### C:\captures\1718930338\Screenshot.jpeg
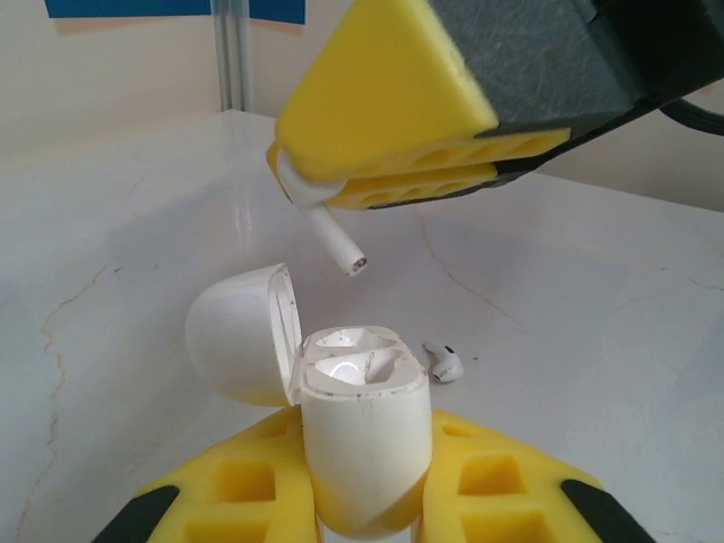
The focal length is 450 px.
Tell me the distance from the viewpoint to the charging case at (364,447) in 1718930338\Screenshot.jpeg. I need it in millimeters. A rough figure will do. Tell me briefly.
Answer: The depth is 61 mm.
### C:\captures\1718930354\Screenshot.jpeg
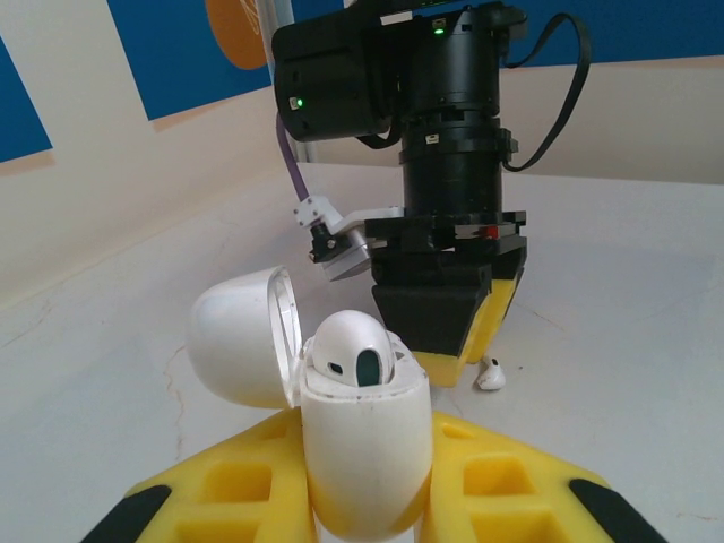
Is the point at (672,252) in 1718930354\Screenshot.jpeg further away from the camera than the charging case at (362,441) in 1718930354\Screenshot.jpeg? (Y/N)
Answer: Y
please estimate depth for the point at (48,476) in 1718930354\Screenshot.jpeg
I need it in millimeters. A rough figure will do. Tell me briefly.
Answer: Around 256 mm.
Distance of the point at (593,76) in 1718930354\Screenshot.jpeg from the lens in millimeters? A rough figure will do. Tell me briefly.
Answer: Estimated at 553 mm.
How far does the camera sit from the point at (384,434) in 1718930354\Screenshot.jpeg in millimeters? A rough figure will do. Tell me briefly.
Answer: 62 mm or so.
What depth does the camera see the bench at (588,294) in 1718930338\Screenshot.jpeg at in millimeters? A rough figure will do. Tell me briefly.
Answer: Maybe 330 mm.
